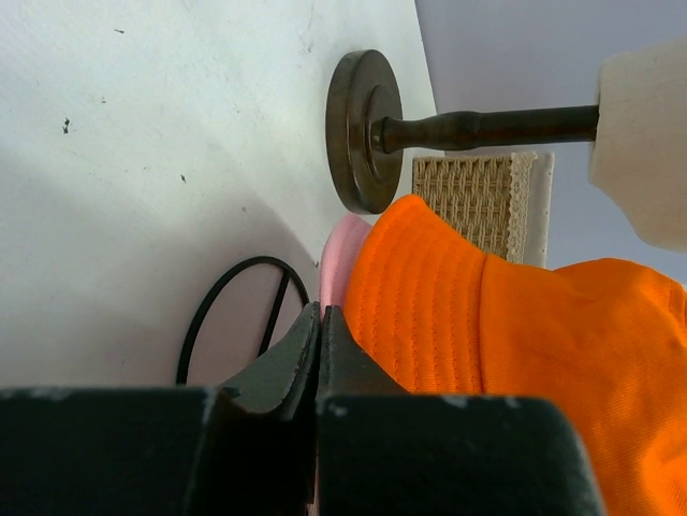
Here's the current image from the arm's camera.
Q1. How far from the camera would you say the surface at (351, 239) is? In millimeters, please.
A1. 182 mm

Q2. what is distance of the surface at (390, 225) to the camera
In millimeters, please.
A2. 187 mm

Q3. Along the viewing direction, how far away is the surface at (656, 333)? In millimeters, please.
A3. 152 mm

